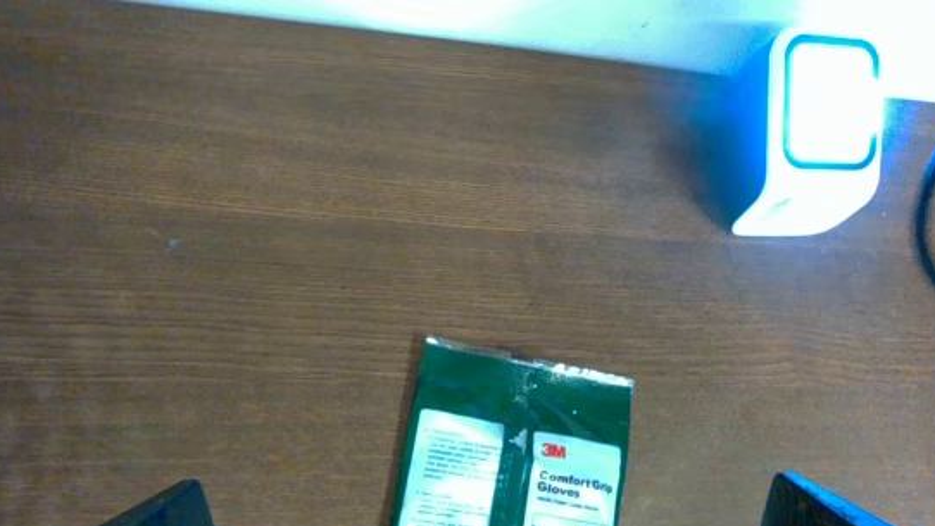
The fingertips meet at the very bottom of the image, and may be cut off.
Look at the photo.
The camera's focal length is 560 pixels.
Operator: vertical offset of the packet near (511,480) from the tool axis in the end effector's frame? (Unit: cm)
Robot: down 16.7 centimetres
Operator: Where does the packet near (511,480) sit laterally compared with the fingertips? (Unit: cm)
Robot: right 1.2 centimetres
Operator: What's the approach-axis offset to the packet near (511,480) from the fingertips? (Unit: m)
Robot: 0.187 metres
